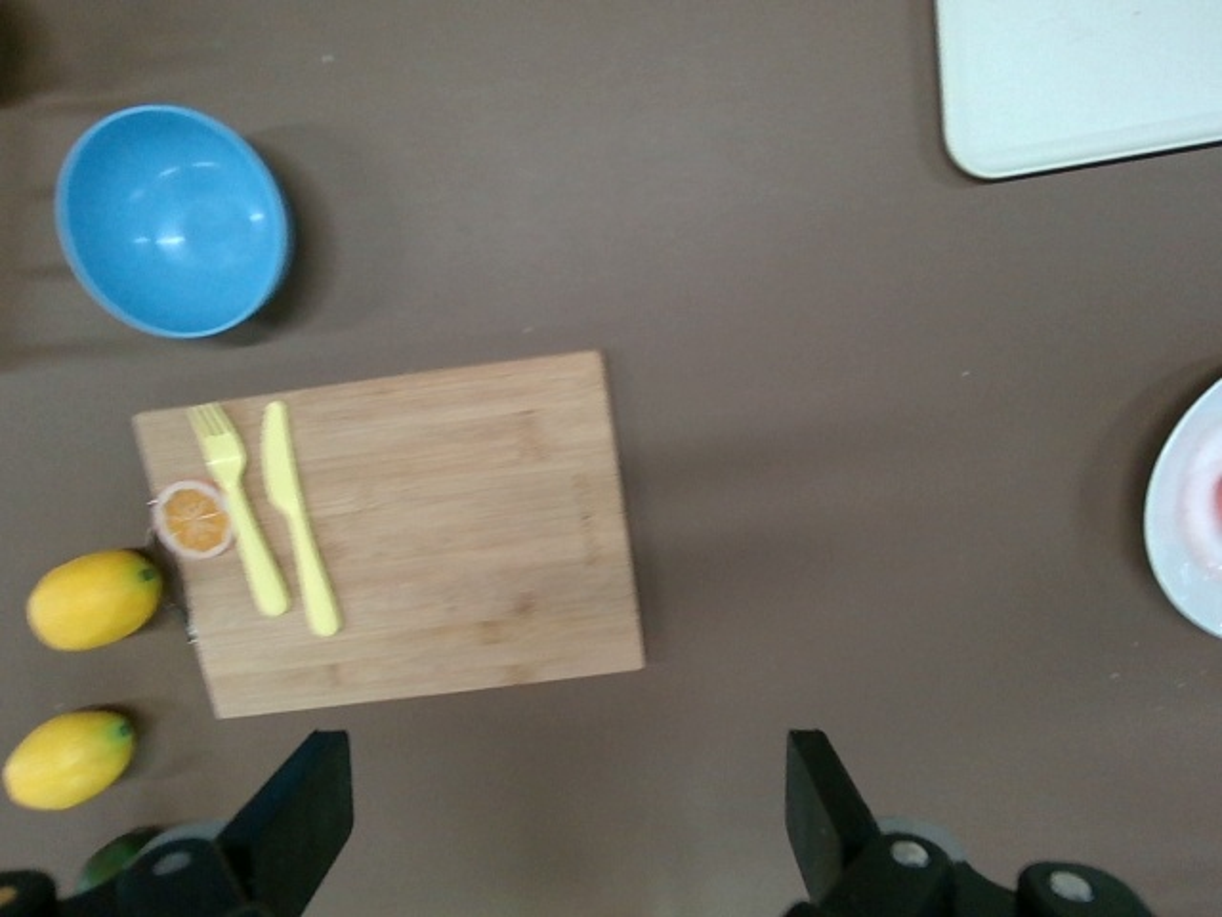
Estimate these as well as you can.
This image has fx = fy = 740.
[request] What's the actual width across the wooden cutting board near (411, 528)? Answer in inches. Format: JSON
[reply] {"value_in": 13.0}
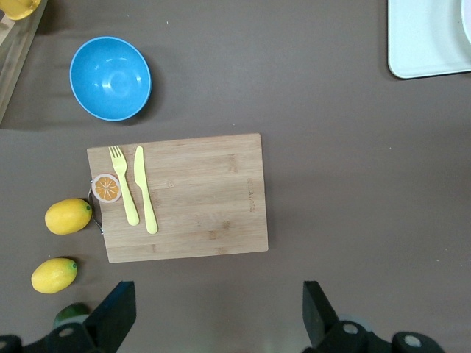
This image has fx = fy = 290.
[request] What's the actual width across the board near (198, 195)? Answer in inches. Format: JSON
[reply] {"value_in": 9.4}
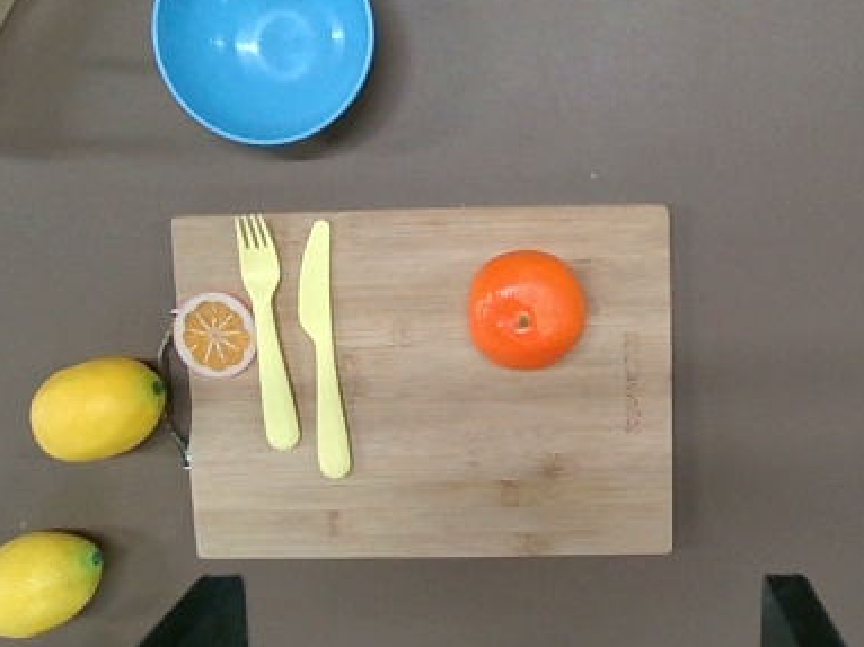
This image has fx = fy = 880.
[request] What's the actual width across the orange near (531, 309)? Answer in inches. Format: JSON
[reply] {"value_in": 2.9}
